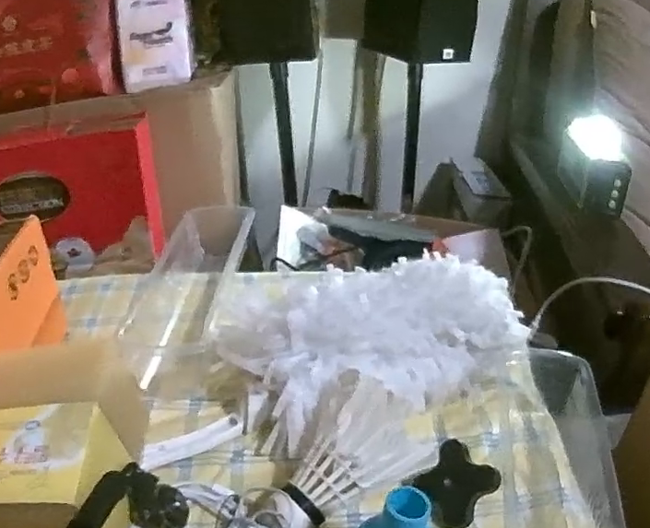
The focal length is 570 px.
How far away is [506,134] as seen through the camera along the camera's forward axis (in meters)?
1.087

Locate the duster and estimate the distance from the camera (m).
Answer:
(371, 328), 0.297 m

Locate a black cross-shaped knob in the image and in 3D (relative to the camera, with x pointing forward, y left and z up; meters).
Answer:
[454,489], at (0.254, -0.065, -0.106)

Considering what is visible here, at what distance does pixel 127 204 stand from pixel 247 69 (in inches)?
17.21

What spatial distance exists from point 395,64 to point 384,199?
11.83 inches

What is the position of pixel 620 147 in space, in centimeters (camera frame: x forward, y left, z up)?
(63.8, -36.8, 16.3)

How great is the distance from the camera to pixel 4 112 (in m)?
0.693

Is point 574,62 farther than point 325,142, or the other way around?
point 325,142

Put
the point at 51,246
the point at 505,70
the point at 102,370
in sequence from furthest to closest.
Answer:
the point at 505,70 > the point at 51,246 > the point at 102,370

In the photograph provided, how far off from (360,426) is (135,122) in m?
0.559

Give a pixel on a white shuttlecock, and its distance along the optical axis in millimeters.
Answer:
[338,469], 241 millimeters

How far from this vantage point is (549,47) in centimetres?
98.9

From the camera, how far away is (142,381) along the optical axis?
0.336m

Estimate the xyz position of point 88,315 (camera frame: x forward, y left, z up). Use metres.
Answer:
(0.402, 0.177, -0.034)

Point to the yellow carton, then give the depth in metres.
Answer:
(29, 459), 0.190 metres

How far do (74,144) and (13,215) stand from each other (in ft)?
0.452

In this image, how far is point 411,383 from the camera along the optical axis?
0.311 meters

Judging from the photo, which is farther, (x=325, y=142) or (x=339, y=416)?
(x=325, y=142)

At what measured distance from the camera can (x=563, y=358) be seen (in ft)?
1.001

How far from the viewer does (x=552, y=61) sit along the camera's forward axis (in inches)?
37.87

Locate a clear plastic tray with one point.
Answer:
(186, 282)

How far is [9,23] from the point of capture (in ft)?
2.098
